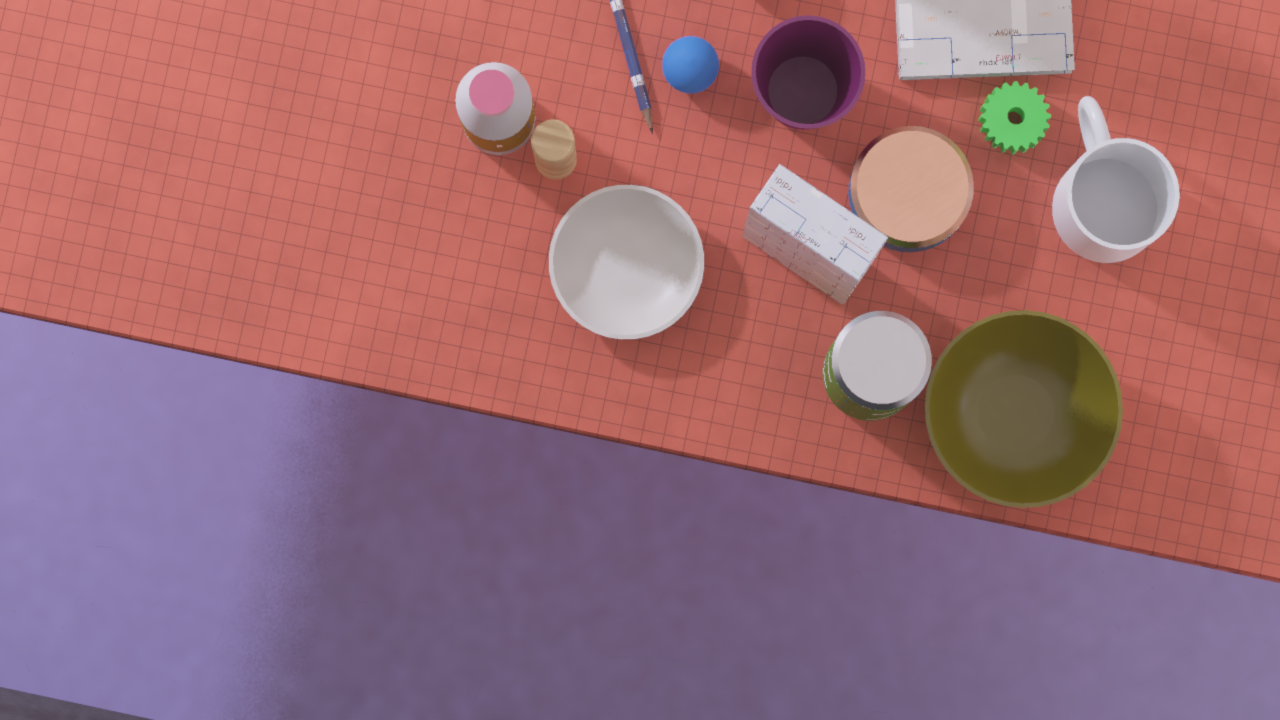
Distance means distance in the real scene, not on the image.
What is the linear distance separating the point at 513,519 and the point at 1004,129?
858 millimetres

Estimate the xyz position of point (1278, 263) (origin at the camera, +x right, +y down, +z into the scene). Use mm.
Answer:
(446, -67, 2360)

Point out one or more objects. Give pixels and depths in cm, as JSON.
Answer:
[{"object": "can", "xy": [876, 365], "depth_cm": 223.1}, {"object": "box", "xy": [812, 234], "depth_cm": 219.5}]

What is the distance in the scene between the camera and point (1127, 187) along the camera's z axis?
236.0 cm

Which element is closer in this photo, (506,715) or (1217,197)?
(1217,197)

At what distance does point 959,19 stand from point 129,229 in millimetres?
598

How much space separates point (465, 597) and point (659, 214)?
789mm

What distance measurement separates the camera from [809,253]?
2.219 meters

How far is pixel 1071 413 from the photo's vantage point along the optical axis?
2.344 meters

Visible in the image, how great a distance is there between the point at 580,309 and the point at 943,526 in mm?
806

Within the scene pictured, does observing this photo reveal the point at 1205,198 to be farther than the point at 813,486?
No

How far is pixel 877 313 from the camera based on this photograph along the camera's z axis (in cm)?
223.6

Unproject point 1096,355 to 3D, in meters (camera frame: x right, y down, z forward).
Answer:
(0.312, -0.003, 2.310)

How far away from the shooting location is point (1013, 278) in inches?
92.86

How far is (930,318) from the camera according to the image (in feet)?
7.731

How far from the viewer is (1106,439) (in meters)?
2.311

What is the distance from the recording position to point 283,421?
3066 millimetres
